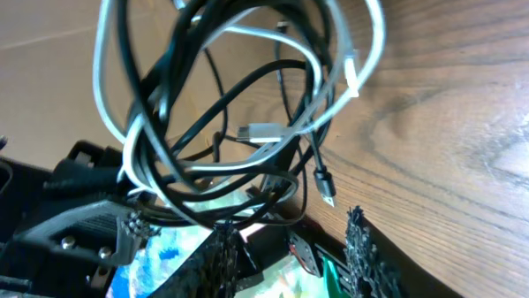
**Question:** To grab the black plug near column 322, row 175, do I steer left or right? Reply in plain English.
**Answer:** Right, as far as I can tell.

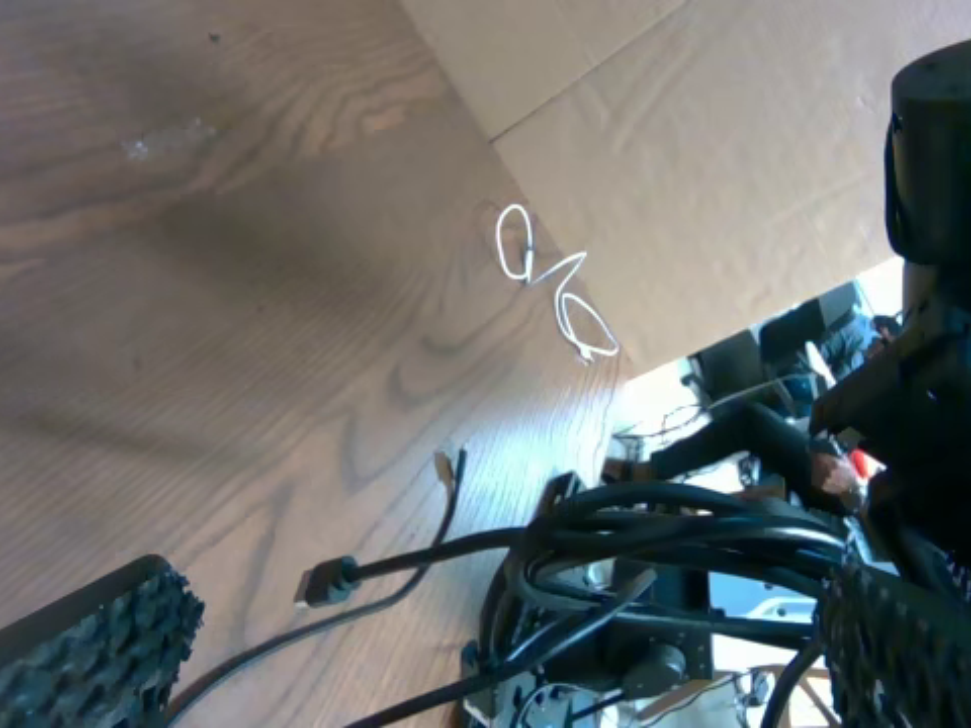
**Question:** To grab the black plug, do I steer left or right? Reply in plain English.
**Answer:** Left, as far as I can tell.

